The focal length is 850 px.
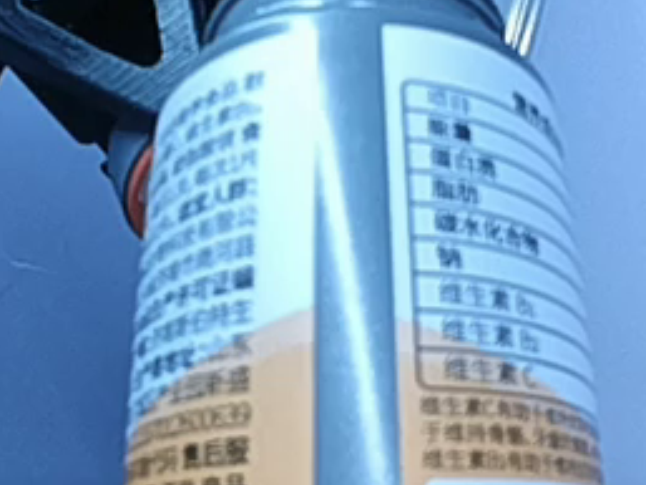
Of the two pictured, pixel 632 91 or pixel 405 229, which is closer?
pixel 405 229

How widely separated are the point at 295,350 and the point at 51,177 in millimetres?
707

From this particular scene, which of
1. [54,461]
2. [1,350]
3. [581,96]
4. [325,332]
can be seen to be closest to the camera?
[325,332]

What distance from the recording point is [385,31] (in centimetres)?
8.7

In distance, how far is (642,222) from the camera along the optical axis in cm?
80.0

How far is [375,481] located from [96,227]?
734mm

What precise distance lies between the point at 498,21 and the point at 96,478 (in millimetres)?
812

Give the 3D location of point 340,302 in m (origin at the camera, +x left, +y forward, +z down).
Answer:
(-0.002, 0.074, 0.005)

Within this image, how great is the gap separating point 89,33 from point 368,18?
0.503 ft

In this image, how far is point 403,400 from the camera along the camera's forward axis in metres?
0.070

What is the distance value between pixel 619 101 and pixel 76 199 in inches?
21.75

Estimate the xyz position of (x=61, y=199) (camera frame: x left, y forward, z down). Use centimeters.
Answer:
(23.6, 74.5, -3.7)

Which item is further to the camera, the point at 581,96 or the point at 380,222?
the point at 581,96

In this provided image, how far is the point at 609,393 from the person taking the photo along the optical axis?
0.795m

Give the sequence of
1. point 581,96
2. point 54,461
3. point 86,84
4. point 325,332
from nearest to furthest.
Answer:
point 325,332
point 86,84
point 54,461
point 581,96

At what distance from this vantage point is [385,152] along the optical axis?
81 mm

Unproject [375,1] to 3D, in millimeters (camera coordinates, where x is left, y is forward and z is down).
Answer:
(-6, 90, -26)

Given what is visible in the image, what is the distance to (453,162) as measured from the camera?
82 mm

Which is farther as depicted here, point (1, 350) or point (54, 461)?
point (54, 461)

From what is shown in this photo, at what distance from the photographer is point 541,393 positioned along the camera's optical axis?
75 mm

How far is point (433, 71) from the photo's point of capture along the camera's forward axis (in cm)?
8.6

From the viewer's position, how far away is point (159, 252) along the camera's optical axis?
0.289ft

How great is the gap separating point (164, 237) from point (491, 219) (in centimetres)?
3.4
